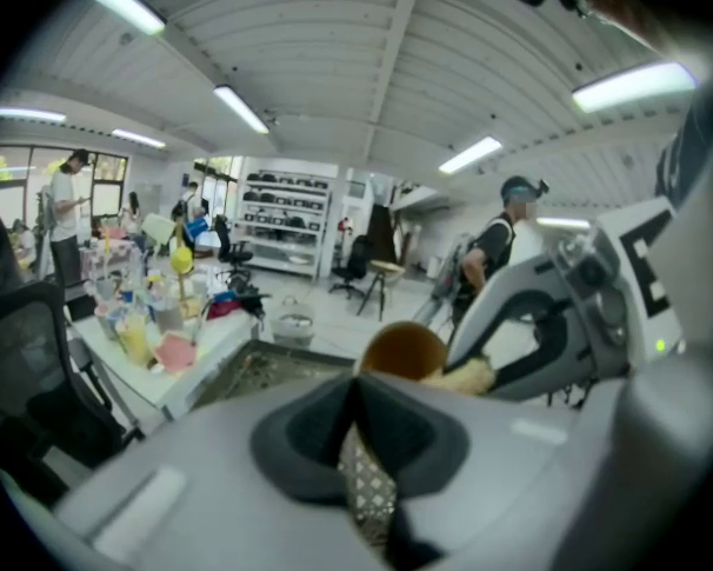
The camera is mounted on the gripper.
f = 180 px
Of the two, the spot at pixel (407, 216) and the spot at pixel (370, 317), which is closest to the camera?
The spot at pixel (370, 317).
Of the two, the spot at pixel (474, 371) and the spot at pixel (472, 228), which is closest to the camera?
The spot at pixel (474, 371).
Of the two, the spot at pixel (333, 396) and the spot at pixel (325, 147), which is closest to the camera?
The spot at pixel (333, 396).
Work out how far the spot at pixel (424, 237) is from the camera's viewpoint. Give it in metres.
5.12 m.
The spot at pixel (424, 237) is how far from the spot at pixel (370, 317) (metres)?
3.68 m.
